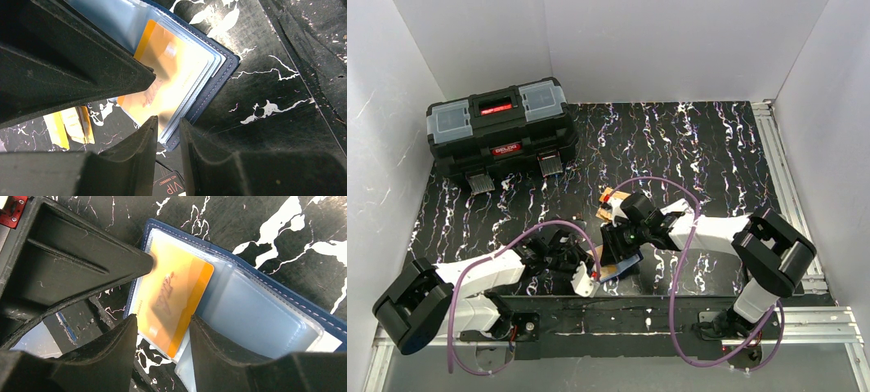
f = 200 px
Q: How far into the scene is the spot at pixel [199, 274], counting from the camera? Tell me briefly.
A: Estimated at 13.7 centimetres.
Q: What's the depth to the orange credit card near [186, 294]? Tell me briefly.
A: Roughly 14.6 centimetres.
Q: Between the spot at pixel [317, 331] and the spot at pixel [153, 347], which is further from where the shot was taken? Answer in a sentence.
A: That's the spot at pixel [153, 347].
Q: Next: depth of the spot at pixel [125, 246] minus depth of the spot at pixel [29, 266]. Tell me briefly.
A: 2.4 centimetres farther.
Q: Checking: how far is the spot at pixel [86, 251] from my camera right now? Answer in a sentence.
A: I'd say 12.5 centimetres.
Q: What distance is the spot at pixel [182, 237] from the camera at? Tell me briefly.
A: Around 14.6 centimetres.
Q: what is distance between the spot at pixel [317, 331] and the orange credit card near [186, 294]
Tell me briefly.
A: Somewhere around 8.0 centimetres.
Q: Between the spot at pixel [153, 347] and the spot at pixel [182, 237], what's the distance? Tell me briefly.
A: ~11.0 centimetres
